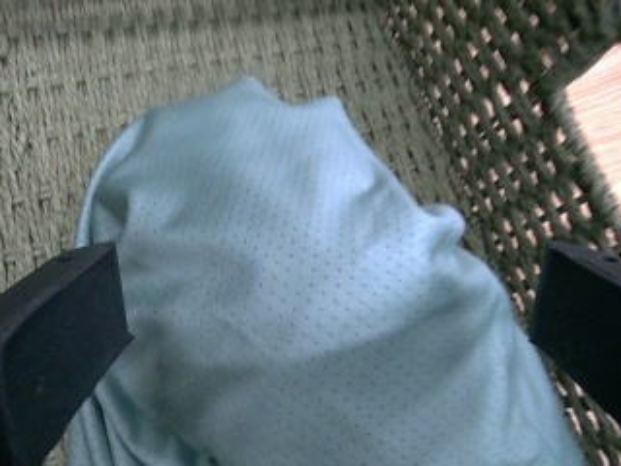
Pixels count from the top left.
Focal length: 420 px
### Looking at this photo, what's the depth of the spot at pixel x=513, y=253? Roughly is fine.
Roughly 0.19 meters

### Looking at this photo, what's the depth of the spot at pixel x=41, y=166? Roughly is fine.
Roughly 0.17 meters

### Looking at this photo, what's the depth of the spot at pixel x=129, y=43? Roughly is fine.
Roughly 0.20 meters

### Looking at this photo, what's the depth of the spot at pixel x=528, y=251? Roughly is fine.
Roughly 0.18 meters

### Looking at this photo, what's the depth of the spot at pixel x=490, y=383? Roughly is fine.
Roughly 0.11 meters

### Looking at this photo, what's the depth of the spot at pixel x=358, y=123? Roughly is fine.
Roughly 0.21 meters

